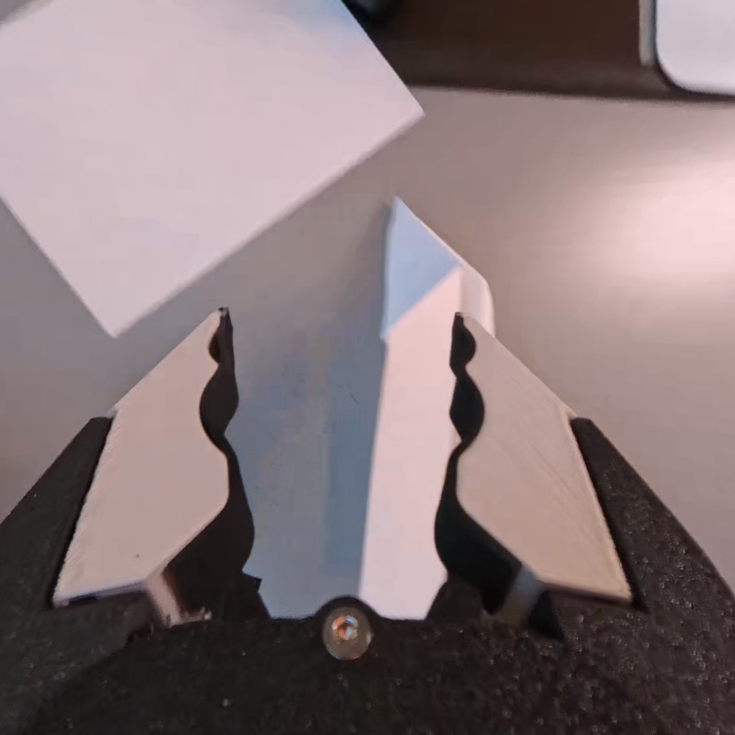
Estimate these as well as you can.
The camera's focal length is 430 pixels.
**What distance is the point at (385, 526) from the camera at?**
305 mm.

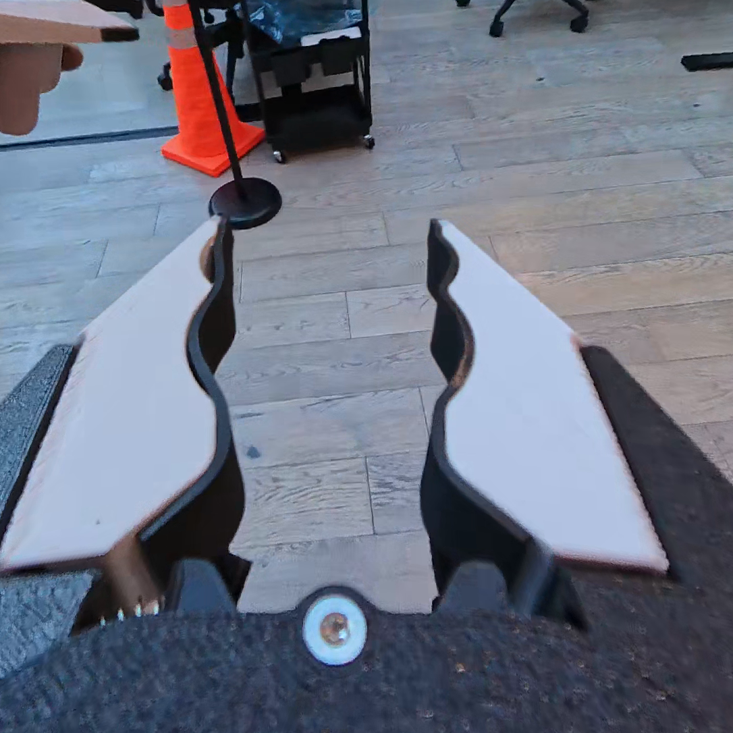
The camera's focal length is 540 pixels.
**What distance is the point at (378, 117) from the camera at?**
2014 mm.

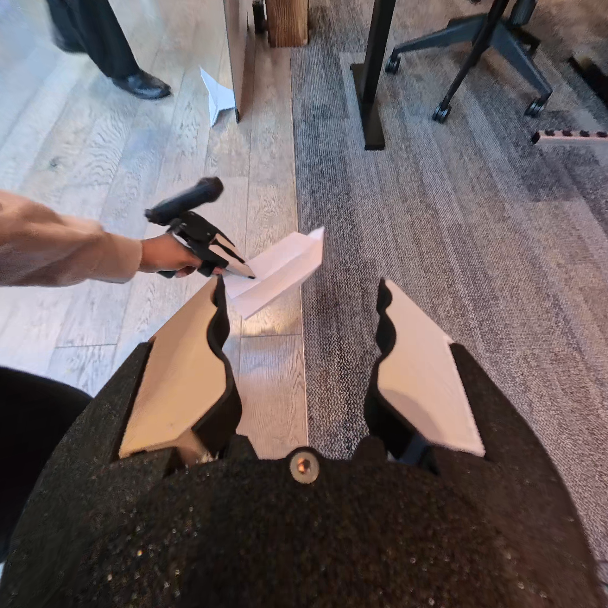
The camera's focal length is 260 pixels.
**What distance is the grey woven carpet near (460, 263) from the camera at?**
778 mm.

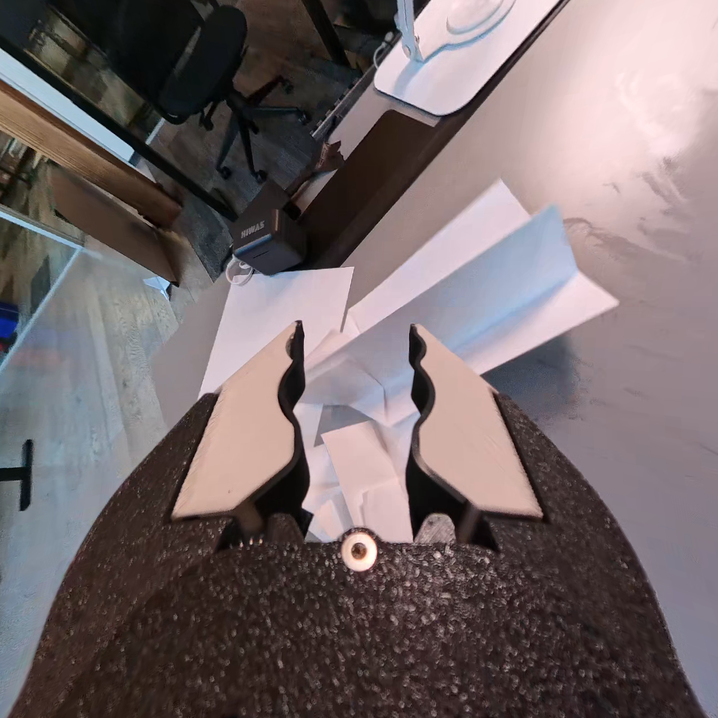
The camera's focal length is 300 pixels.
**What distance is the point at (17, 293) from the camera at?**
3829 mm.

